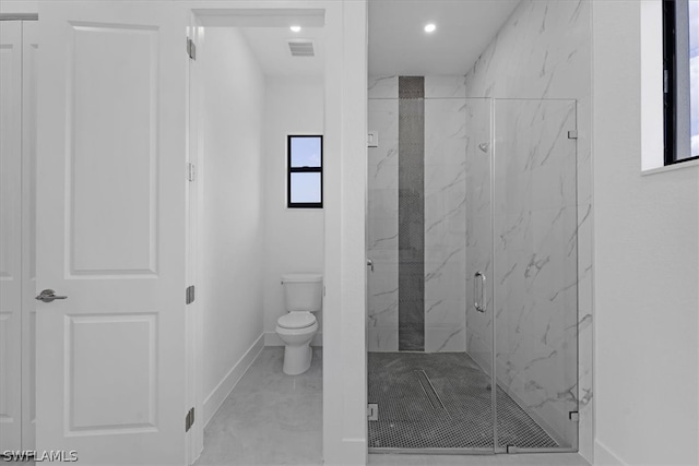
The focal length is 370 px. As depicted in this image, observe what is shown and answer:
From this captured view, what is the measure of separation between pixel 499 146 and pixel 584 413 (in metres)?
1.56

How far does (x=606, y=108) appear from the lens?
6.00ft

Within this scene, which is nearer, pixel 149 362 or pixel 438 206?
pixel 149 362

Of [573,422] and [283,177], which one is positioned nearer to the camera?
[573,422]

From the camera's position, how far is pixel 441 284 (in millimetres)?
2209

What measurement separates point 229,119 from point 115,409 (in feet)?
6.73

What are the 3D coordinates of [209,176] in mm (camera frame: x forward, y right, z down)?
(2457, -942, -381)

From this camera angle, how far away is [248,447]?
2.05 metres

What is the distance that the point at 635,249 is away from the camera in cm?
165

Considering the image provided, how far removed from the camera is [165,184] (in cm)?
184

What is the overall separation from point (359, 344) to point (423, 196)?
0.91 meters

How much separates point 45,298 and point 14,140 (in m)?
0.89

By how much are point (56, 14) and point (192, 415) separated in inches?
83.8

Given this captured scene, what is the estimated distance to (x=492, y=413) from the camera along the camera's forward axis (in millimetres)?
2107

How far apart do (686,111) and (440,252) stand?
1.26 meters

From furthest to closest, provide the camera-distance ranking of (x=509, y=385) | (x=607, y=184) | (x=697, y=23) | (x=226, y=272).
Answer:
(x=226, y=272) → (x=509, y=385) → (x=607, y=184) → (x=697, y=23)

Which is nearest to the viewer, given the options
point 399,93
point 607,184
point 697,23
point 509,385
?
point 697,23

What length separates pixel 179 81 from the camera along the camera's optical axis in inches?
72.7

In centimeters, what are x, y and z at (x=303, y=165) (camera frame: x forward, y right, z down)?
(407, -52, -75)

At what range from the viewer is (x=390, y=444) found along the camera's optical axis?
204 cm

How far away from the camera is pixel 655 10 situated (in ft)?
5.30

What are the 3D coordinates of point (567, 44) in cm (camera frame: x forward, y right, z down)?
(214, 127, -110)

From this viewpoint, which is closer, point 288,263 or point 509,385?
point 509,385
